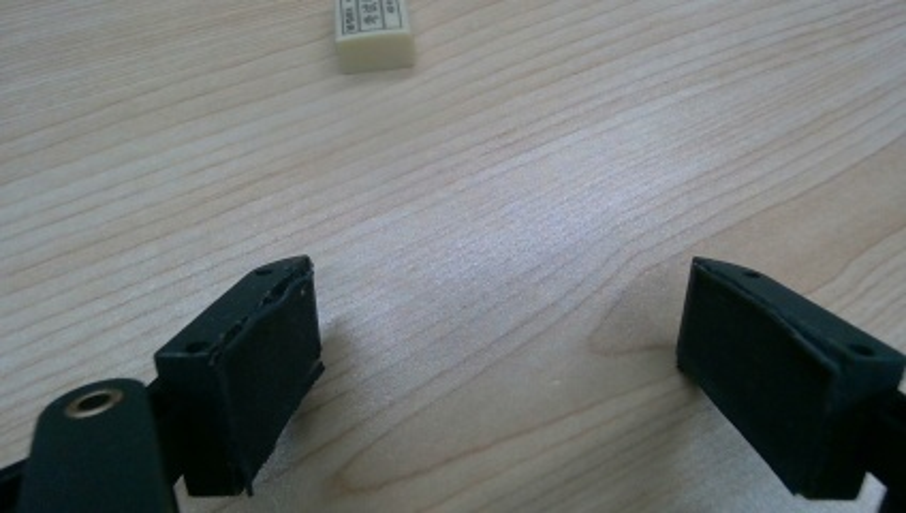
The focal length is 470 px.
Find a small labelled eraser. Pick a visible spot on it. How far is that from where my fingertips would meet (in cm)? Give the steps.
Where the fingertips would meet: at (492, 287), depth ≈ 11.4 cm
Small labelled eraser: at (375, 45), depth ≈ 13.6 cm
Forward = object depth − fingertip depth = 13.6 − 11.4 = 2.2 cm
Right of the fingertips ≈ -3.3 cm
Down from the fingertips ≈ -7.0 cm
Straight-line distance = √(forward² + right² + down²) = √(2.2² + (-3.3)² + (-7.0)²) = 8.0 cm
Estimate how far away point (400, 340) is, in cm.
10.4
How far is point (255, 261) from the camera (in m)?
0.113
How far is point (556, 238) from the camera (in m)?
0.117
